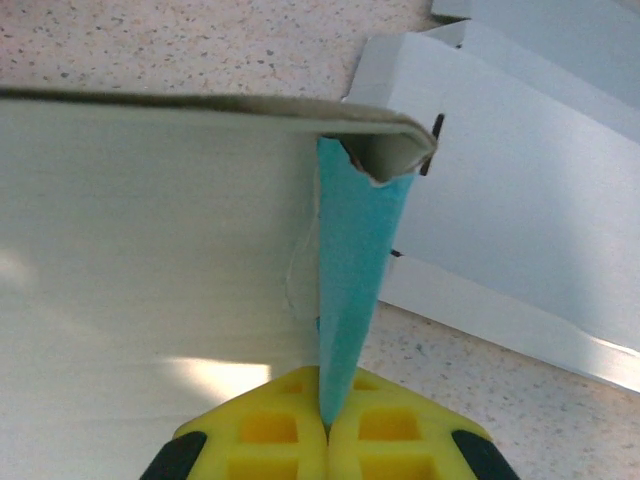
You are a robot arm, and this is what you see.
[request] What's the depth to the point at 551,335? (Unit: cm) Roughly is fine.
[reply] Approx. 22 centimetres
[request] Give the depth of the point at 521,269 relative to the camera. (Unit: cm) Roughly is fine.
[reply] Approx. 21 centimetres
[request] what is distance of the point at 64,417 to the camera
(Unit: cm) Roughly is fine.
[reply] Approx. 14 centimetres
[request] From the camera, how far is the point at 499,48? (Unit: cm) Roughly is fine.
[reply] Approx. 24 centimetres
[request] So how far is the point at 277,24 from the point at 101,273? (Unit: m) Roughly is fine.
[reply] Approx. 0.18 metres
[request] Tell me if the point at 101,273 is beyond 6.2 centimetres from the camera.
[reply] Yes
